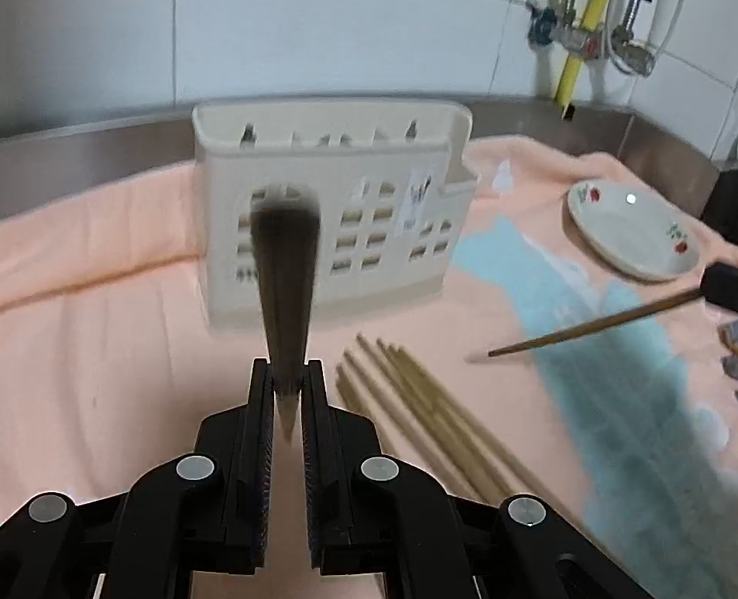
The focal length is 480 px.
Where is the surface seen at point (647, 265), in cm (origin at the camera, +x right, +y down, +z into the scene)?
(32.2, -3.0, 47.9)

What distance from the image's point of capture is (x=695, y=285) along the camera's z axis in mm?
464

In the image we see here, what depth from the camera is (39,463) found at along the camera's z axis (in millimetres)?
211

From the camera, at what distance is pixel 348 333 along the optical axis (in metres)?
0.34

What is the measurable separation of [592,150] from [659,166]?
0.407ft

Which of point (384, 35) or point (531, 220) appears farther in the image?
point (531, 220)

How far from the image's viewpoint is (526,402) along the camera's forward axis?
32.8cm

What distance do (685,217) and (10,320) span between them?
728 mm

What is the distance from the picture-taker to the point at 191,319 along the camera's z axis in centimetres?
32.0

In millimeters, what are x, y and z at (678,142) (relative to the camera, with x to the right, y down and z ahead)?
(463, -209, 562)

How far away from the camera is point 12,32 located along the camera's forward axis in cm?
21.9

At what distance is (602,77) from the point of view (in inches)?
21.81

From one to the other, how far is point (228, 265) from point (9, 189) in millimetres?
184

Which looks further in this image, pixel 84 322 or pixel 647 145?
pixel 647 145

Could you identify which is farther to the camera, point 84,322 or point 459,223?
point 459,223

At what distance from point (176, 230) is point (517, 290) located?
0.30m

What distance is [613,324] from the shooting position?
40.8cm

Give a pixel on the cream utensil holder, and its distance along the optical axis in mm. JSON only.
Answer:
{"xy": [360, 227], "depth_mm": 295}
